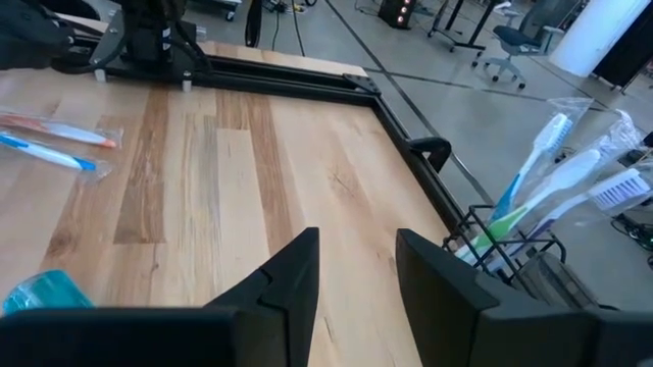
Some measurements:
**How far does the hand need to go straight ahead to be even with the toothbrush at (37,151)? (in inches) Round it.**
8 in or so.

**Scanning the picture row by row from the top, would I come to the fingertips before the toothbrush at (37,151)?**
No.

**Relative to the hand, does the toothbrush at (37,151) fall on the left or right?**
The answer is left.

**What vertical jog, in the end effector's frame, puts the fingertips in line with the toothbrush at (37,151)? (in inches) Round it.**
It's 1 in down in the gripper's frame.

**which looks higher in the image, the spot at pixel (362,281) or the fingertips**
The fingertips are higher in the image.

